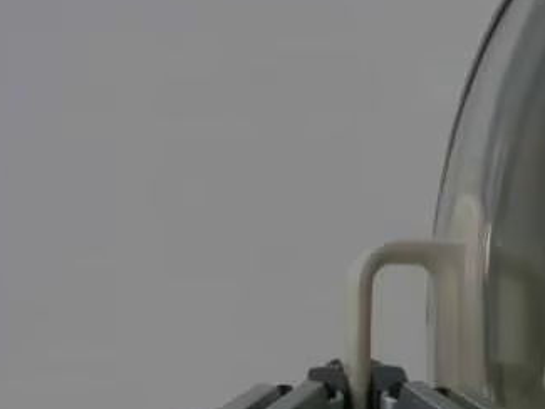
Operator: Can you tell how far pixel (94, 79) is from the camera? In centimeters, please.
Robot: 52.4 centimeters
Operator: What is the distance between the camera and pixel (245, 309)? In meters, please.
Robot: 0.484 meters
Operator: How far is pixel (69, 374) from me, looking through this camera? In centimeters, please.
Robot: 49.5 centimeters
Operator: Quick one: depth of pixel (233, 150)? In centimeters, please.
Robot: 50.3 centimeters
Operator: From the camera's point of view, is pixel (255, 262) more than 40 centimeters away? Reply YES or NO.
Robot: YES
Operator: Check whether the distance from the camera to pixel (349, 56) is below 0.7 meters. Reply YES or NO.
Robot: YES
